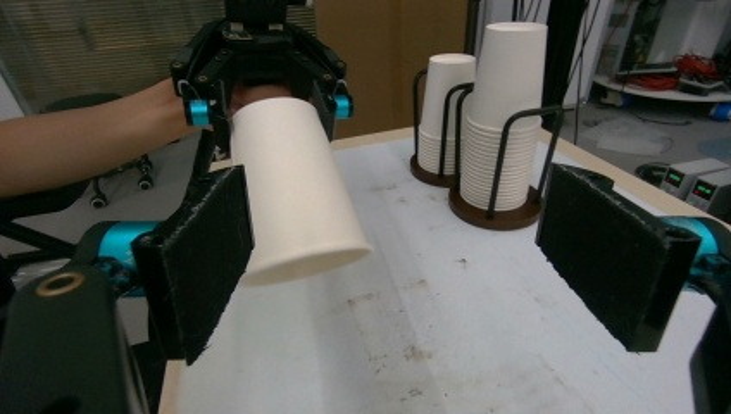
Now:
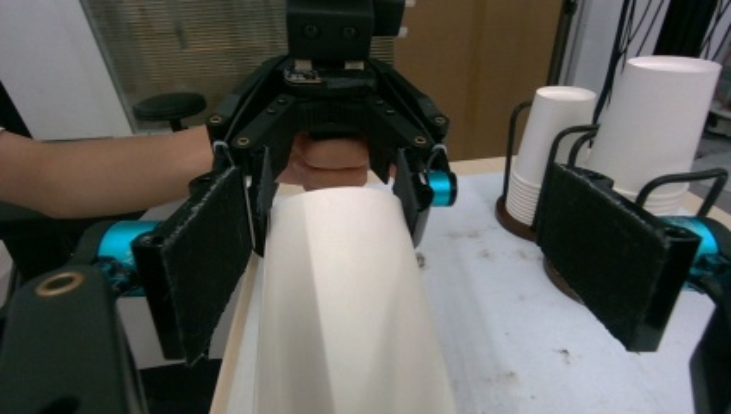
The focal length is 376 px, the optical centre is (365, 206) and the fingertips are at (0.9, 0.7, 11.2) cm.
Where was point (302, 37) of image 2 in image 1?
[236, 2]
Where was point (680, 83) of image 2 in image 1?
[522, 40]
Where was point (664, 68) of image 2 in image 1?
[511, 29]
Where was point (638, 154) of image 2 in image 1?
[500, 98]
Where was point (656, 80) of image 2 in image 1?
[506, 39]
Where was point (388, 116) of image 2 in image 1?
[304, 62]
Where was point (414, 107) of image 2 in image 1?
[322, 56]
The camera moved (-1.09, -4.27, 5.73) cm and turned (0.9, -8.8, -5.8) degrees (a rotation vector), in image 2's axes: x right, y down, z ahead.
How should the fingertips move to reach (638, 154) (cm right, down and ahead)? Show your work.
In image 1: (500, 98)
Lens distortion: small
With the camera's turn undone = (500, 98) rotated by (-0.9, 8.8, 5.8) degrees = (580, 115)
Shift in x = 580 - 638 = -58 px
Pixels from centre = 580 - 365 = 215 px
Depth = (focal length · move right - pixels from centre · move ahead) / shift = (376 · (-1.09) - 215 · 5.73) / (-58) = (-409.84 - 1231.95) / (-58) = -1641.79 / (-58) = 28.3 cm
Right of the camera ≈ 20.8 cm
Down from the camera ≈ -4.0 cm
Offset = (right, down, depth) - fingertips = (20.8, -4.0, 28.3) - (0.9, 0.7, 11.2) = (19.9, -4.7, 17.1) cm
Between the fingers? no
